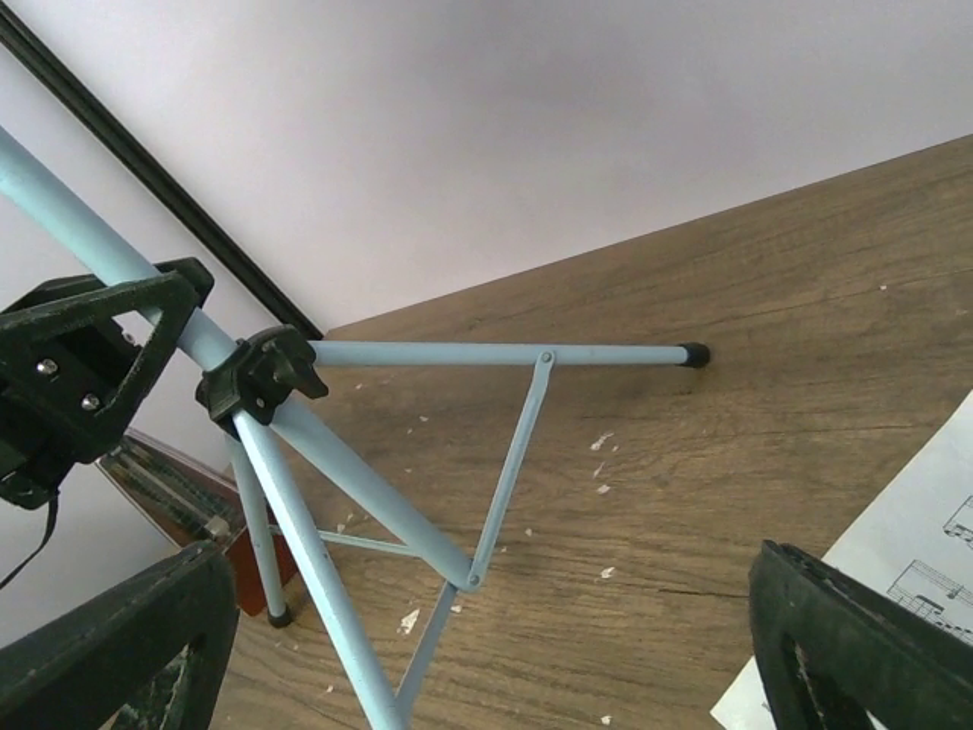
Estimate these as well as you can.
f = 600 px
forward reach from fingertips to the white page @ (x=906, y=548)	15.3 centimetres
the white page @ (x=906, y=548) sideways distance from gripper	20.3 centimetres right
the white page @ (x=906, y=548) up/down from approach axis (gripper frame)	13.1 centimetres down
